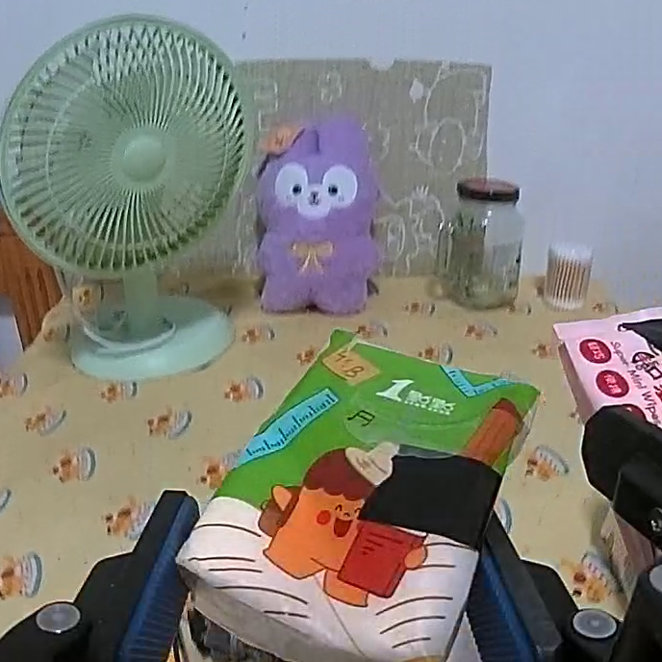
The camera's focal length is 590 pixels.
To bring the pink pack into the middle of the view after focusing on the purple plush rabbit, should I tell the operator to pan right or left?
Right
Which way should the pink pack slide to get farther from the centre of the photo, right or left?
Right
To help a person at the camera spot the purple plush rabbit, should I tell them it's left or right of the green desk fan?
Right
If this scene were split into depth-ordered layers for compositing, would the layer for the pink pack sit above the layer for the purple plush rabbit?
Yes
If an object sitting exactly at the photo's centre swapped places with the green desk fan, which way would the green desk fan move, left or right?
Right
